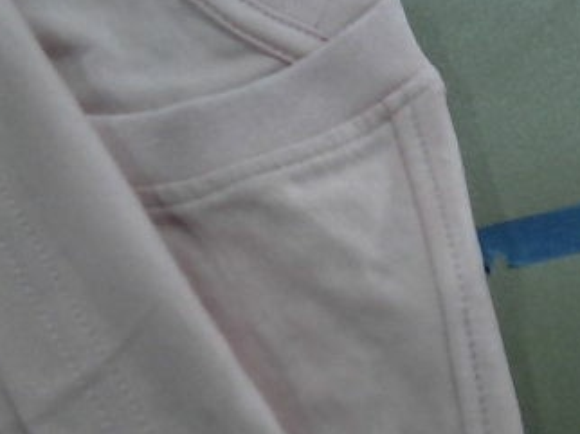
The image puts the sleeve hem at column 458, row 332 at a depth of 161 mm.
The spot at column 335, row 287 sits 168 mm from the camera.
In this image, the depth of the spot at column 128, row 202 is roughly 177 mm.
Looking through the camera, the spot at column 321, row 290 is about 169 mm away.
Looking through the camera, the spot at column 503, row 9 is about 180 mm away.
